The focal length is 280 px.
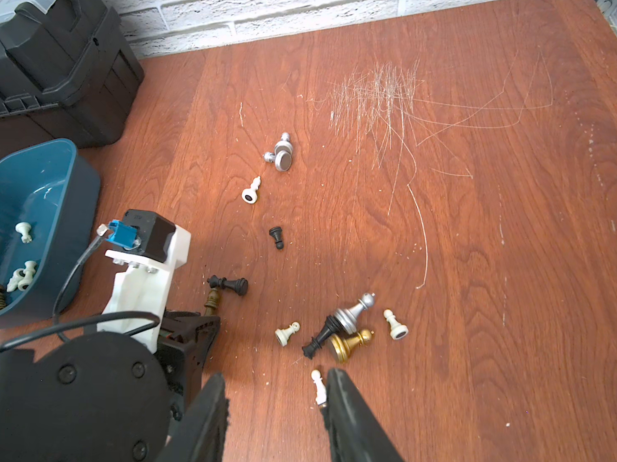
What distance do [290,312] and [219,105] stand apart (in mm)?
338

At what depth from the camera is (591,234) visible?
292 millimetres

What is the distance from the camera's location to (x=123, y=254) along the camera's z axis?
0.18 m

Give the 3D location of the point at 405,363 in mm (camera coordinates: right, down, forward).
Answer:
(83, 108, 259)

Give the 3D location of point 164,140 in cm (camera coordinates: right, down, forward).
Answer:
(-23.1, -13.4, 42.7)

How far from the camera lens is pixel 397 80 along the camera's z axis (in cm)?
41.0

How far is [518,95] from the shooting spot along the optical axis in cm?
37.2

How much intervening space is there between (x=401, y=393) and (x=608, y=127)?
34.9 centimetres

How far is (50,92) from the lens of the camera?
14.08 inches

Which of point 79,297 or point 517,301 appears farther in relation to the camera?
point 79,297

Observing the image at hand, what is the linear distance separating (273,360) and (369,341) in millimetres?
92

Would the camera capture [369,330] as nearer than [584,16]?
Yes

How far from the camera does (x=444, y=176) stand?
13.19 inches

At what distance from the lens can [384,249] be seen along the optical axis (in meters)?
0.31

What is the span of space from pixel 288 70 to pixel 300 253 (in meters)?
0.31

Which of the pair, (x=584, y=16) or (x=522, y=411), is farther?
(x=584, y=16)

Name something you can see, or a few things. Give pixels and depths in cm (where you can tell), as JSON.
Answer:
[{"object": "white pawn", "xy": [319, 388]}, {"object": "storage box", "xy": [85, 207], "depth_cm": 36.4}]

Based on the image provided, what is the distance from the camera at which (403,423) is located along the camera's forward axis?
240mm
